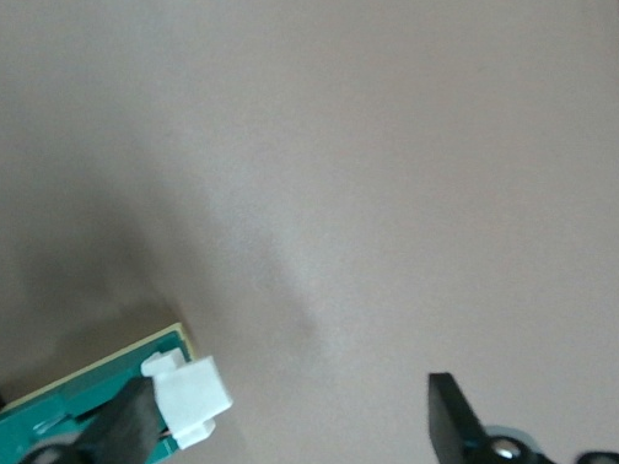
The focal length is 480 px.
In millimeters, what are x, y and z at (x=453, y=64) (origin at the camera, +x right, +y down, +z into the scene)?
(87, -101, 280)

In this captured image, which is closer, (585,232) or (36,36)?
(36,36)

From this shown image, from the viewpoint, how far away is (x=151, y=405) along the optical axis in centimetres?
15.0

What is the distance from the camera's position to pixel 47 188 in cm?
23.0

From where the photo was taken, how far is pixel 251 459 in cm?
25.2

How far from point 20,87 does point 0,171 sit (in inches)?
1.61

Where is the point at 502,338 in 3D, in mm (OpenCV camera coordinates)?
(118, 65, 287)

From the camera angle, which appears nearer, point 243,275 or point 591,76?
point 243,275

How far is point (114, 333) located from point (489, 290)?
0.210 metres

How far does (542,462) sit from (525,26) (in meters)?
0.273

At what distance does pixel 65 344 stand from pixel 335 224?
0.147 metres

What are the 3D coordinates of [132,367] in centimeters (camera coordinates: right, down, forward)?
(-7.3, 5.6, 19.9)

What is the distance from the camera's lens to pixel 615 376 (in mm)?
306

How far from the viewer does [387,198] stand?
27.0 centimetres

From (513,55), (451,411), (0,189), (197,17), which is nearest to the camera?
(451,411)

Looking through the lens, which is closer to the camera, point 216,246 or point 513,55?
point 216,246

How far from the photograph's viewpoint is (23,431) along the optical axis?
0.655ft

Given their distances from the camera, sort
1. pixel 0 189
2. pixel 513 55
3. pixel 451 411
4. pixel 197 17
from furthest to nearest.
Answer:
pixel 513 55 → pixel 197 17 → pixel 0 189 → pixel 451 411

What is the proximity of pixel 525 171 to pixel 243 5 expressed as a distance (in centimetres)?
19.3

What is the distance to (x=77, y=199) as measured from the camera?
233mm

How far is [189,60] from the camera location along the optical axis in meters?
0.245

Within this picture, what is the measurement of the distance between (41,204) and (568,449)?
33.6 centimetres

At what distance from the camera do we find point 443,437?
0.130m
